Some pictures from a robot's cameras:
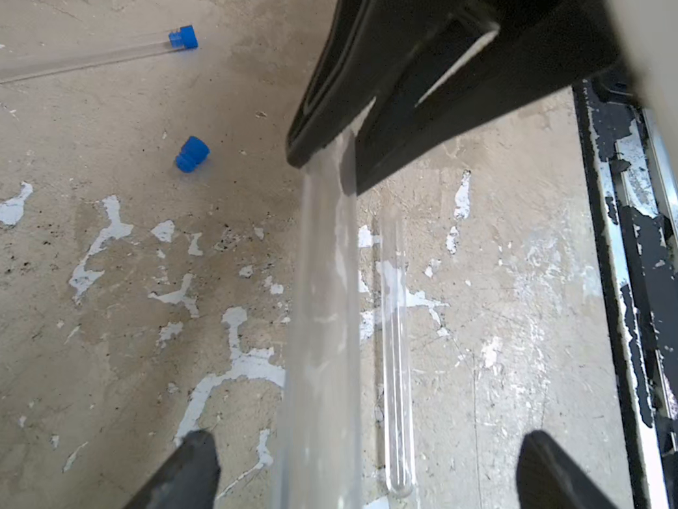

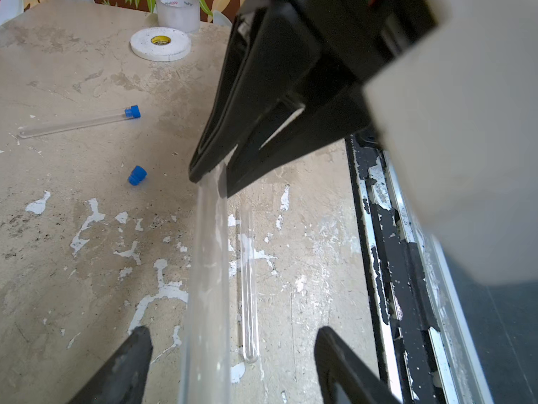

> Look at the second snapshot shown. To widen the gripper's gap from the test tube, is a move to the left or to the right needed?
right
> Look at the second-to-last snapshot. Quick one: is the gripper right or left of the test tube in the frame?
right
